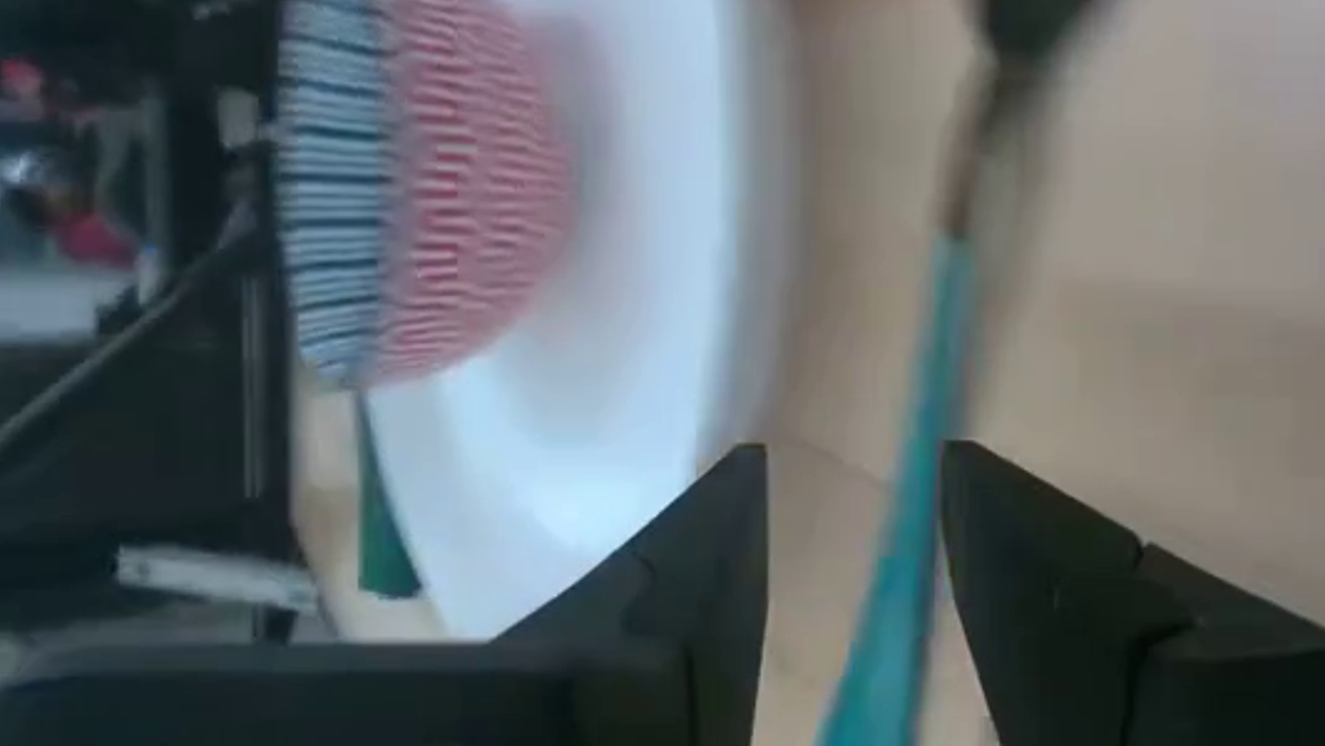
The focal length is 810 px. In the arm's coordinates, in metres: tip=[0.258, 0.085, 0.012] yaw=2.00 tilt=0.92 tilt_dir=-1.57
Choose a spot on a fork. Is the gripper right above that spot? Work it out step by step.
Fork: pixel (921, 441)
Going straight down, the gripper lands at: (1007, 441)
Error right in the image ~ -0.018 m
Error up in the image ~ -0.003 m
Image right, in the arm's axes = (cos(yaw), sin(yaw)) = (cos(2.00), sin(2.00)) = (-0.416, 0.909)
Image up, in the arm's axes = (-sin(yaw), cos(yaw)) = (-0.909, -0.416)
Move = error right * image right + error up * image up = -0.018 * (-0.416, 0.909) + (-0.003) * (-0.909, -0.416) = (0.010, -0.015) m
Goal = tip + move = (0.258, 0.085) + (0.010, -0.015) = (0.268, 0.070) m
Distance to move = sqrt(0.010**2 + (-0.015)**2) = 0.018 m
Lined up (within 0.02 m)? 0.018 < 0.02, so yes
